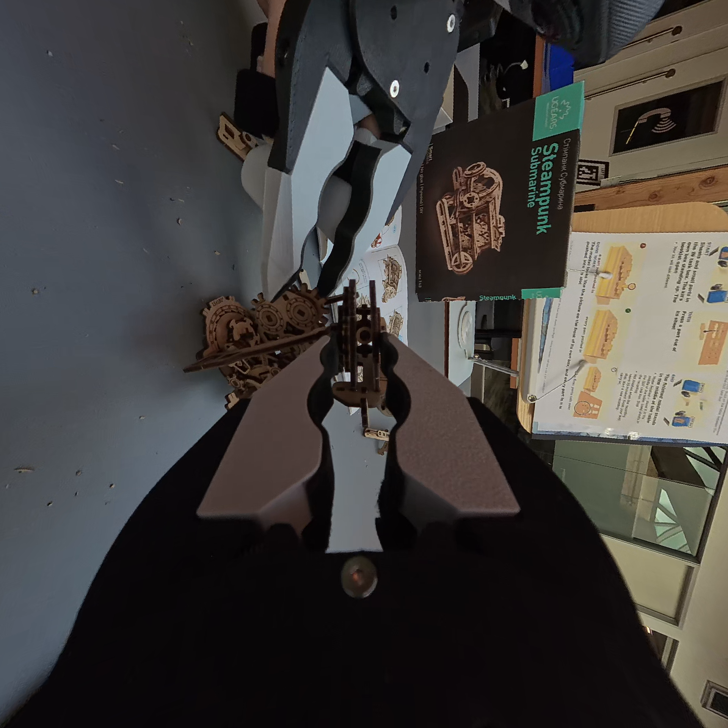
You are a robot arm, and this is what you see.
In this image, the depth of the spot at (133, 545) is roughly 58 millimetres.
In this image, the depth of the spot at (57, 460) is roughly 133 millimetres.
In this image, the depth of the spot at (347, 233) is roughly 179 millimetres.
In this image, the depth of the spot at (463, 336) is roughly 584 millimetres.
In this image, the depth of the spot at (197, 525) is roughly 61 millimetres.
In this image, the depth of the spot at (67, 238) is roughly 130 millimetres.
